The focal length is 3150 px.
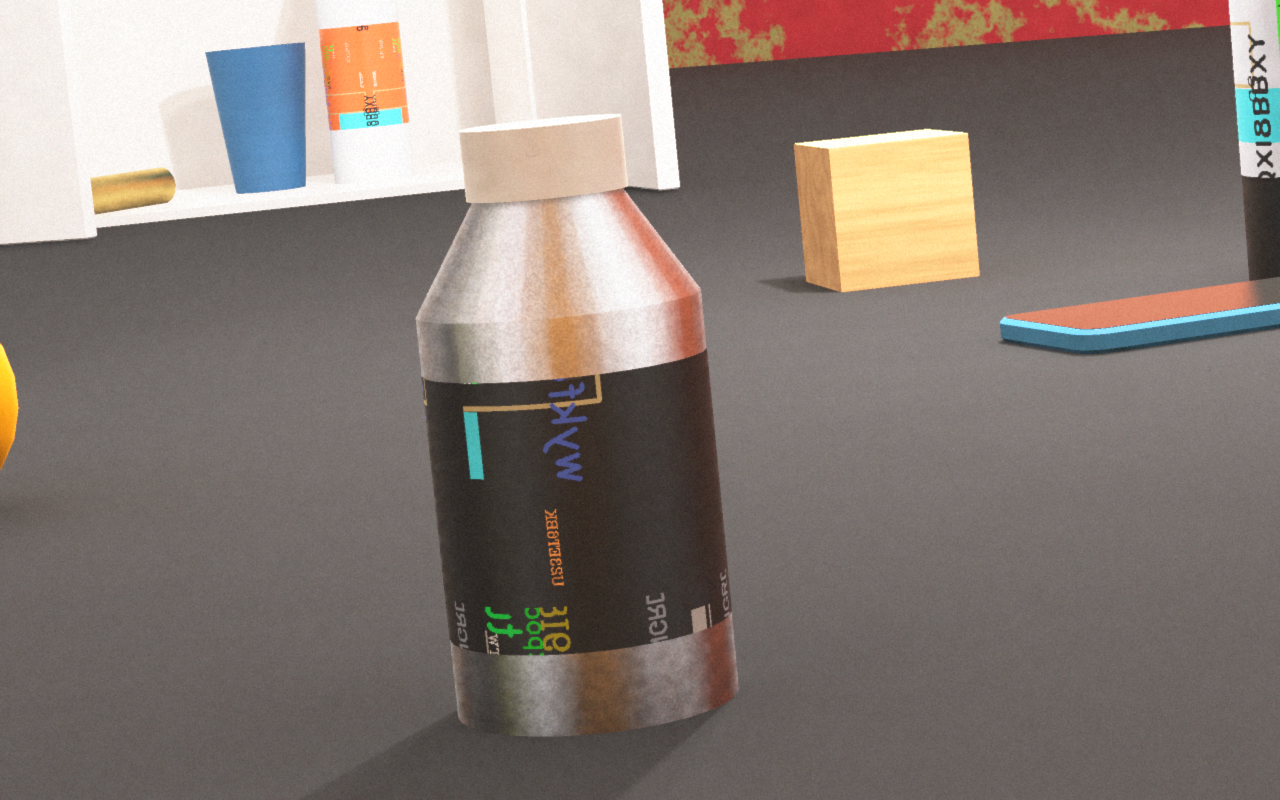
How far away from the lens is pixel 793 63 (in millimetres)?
4420

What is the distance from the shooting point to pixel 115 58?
2464mm

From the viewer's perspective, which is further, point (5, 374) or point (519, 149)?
point (5, 374)

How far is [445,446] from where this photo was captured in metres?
0.57

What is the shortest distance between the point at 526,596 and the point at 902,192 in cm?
74.2

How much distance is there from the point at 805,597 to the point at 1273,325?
1.341ft

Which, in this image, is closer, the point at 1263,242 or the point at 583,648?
the point at 583,648

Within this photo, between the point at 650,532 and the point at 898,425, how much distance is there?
0.35 metres

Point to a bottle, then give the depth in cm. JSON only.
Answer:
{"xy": [572, 447], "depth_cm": 56.0}

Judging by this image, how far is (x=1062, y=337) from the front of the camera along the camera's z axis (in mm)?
1029

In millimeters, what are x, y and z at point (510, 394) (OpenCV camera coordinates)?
(-23, -1, 561)

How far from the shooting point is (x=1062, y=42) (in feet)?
13.72

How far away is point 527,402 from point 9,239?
1.58m

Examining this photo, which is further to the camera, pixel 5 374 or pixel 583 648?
pixel 5 374

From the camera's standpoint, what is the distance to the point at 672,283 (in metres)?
0.57

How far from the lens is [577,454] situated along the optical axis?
1.839 ft

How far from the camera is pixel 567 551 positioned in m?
0.56

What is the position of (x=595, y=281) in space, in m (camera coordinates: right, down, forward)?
(-0.008, -0.021, 0.561)
